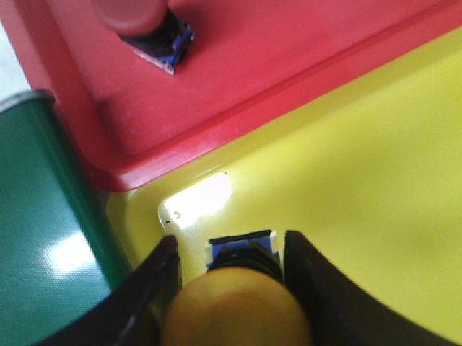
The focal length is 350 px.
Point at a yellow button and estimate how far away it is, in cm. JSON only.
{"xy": [235, 305], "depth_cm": 8.2}
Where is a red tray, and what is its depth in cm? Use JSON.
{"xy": [238, 78], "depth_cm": 24.1}
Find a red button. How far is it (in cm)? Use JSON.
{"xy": [133, 14], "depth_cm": 17.2}
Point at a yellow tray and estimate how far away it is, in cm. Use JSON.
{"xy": [362, 187], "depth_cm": 23.2}
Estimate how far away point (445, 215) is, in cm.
22.7
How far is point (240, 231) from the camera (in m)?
0.237
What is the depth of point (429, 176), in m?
0.229
